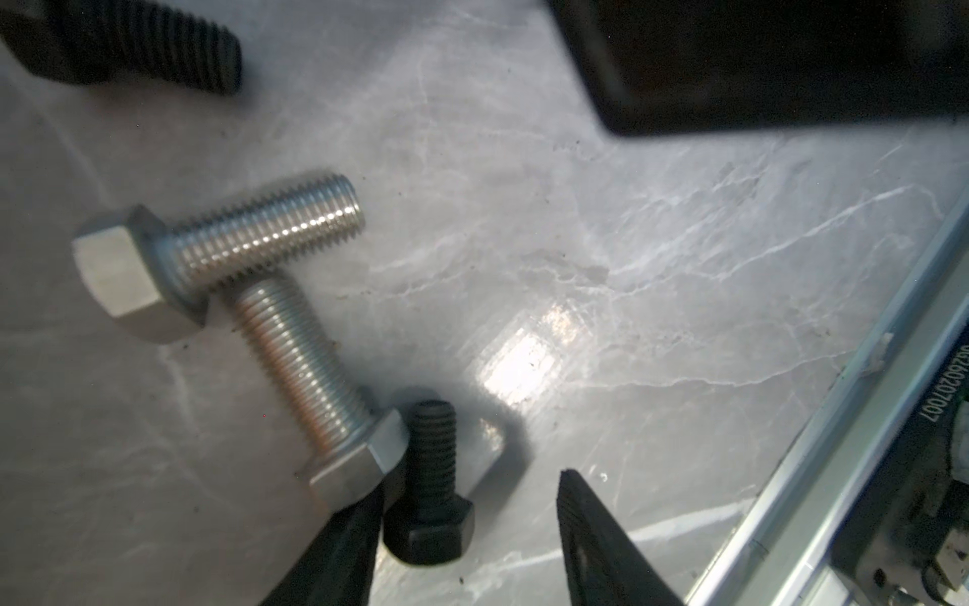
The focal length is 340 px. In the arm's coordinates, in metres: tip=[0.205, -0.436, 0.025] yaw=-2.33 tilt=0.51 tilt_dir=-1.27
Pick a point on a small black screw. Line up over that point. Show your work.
Small black screw: at (429, 488)
Spot straight below the gripper: (469, 493)
Error right in the image ≈ -0.012 m
Error up in the image ≈ 0.005 m
Image right, in the arm's axes = (cos(yaw), sin(yaw)) = (cos(-2.33), sin(-2.33)) = (-0.688, -0.725)
Image up, in the arm's axes = (-sin(yaw), cos(yaw)) = (0.725, -0.688)
Move = error right × image right + error up × image up = -0.012 × (-0.688, -0.725) + 0.005 × (0.725, -0.688) = (0.012, 0.005) m
Target = tip + move = (0.205, -0.436) + (0.012, 0.005) = (0.217, -0.431) m
Length of the move = √(0.012² + 0.005²) = 0.013 m
Already lined up (within 0.02 m)? 0.013 < 0.02, so yes
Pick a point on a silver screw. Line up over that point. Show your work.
Silver screw: at (309, 377)
Spot straight below the gripper: (469, 493)
Error right in the image ≈ -0.039 m
Error up in the image ≈ 0.034 m
Image right, in the arm's axes = (cos(yaw), sin(yaw)) = (cos(-2.33), sin(-2.33)) = (-0.688, -0.725)
Image up, in the arm's axes = (-sin(yaw), cos(yaw)) = (0.725, -0.688)
Move = error right × image right + error up × image up = -0.039 × (-0.688, -0.725) + 0.034 × (0.725, -0.688) = (0.051, 0.005) m
Target = tip + move = (0.205, -0.436) + (0.051, 0.005) = (0.256, -0.431) m
Length of the move = √(0.051² + 0.005²) = 0.051 m
Already lined up (within 0.02 m)? 0.051 ≥ 0.02, so no
